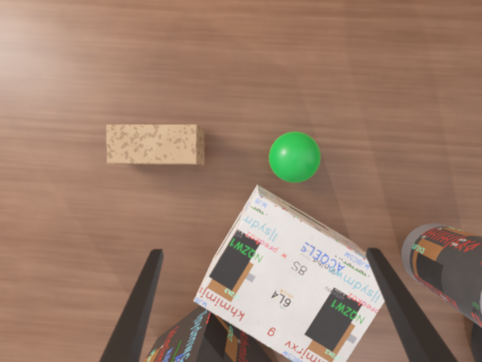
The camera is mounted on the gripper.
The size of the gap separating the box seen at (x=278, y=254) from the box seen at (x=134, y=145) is 48 mm.
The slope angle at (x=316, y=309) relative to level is 0 degrees.
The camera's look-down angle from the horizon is 86 degrees.
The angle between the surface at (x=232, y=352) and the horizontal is 90 degrees.
